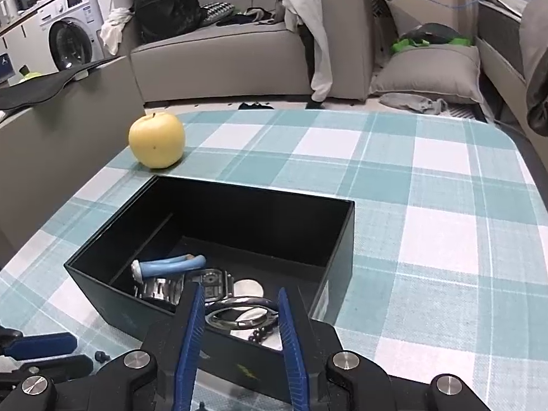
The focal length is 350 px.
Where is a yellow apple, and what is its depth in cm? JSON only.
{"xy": [156, 138], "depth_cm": 41.8}
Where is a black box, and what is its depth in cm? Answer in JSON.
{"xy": [293, 242], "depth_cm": 26.6}
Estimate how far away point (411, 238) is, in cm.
27.7
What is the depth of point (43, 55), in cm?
210.4
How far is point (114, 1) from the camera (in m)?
1.678
